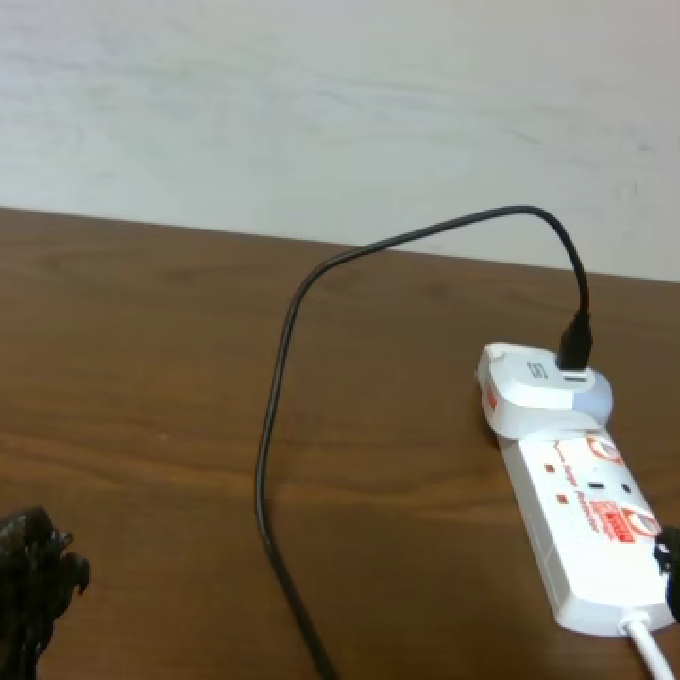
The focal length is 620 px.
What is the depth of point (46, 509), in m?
0.29
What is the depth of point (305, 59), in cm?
53.0
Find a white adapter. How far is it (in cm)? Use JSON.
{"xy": [546, 407], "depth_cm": 33.9}
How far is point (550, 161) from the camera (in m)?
0.58
